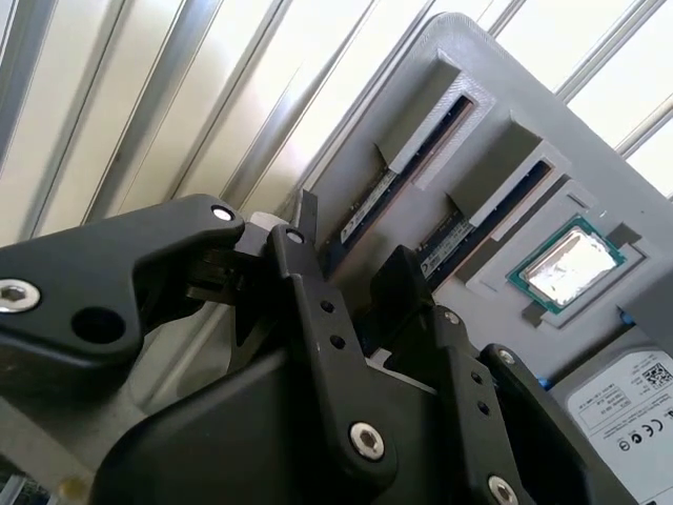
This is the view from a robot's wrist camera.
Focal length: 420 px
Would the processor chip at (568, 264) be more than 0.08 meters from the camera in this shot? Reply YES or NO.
YES
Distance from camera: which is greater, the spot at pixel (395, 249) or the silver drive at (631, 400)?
The silver drive at (631, 400), I'd say.
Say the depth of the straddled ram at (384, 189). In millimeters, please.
142 millimeters or so.
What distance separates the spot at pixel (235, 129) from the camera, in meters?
0.15 meters or so.
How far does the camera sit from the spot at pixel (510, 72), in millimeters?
140 millimeters, roughly.
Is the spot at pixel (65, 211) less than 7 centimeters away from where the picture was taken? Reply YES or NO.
NO
